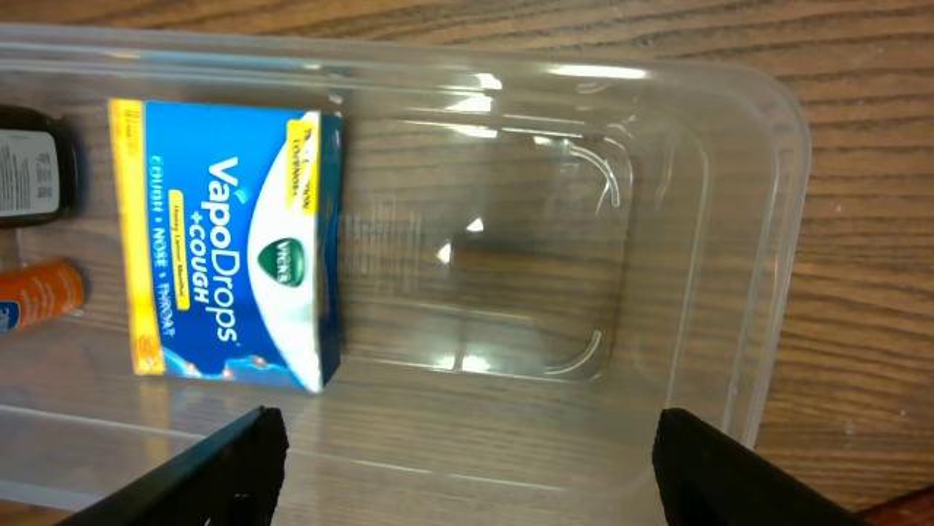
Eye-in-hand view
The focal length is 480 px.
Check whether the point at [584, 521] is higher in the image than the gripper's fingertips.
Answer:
No.
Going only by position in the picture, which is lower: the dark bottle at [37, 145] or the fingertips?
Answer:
The fingertips are lower in the picture.
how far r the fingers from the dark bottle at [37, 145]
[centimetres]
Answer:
23.1 cm, roughly.
